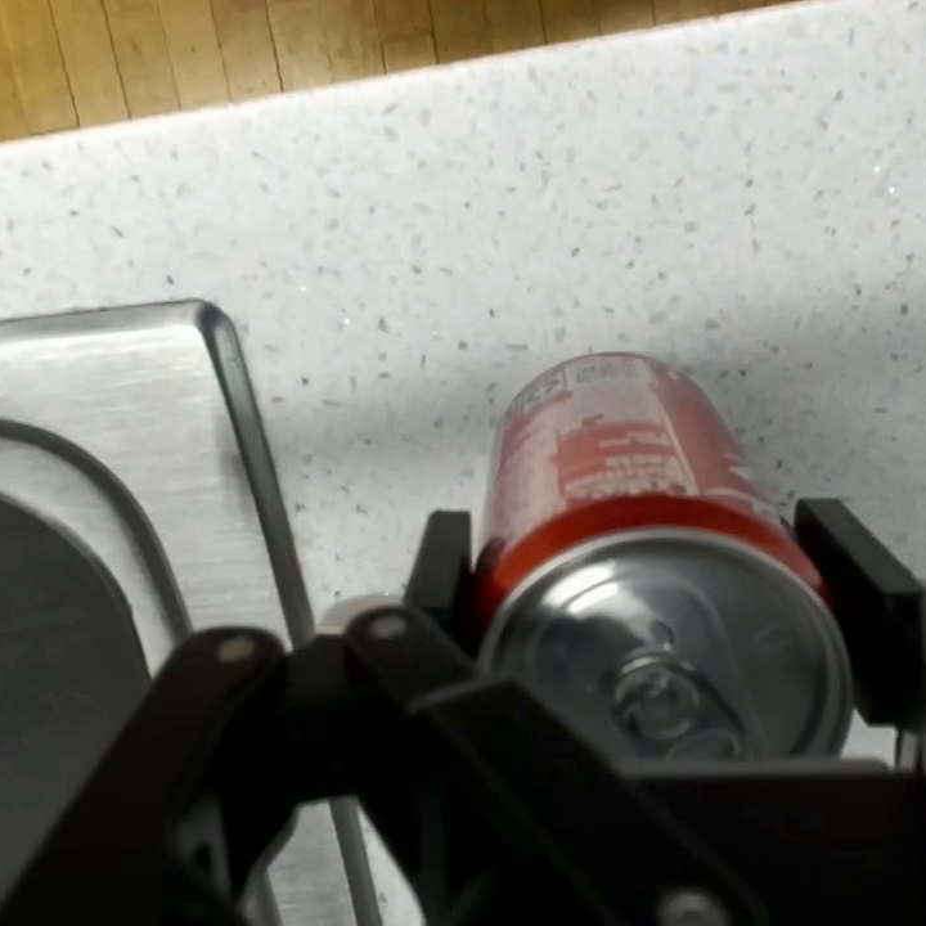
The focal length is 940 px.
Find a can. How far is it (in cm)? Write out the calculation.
Position in the image: (652, 615)
Edges: (479, 556), (804, 556)
Size in the image = 804 - 479 = 325 px
True size ≈ 4.6 cm
Depth = focal length · true size / size in the image = 940 · 4.6 / 325 = 13.3 cm
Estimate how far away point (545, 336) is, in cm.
23.0
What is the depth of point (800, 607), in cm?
12.9
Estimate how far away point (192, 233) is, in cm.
22.4
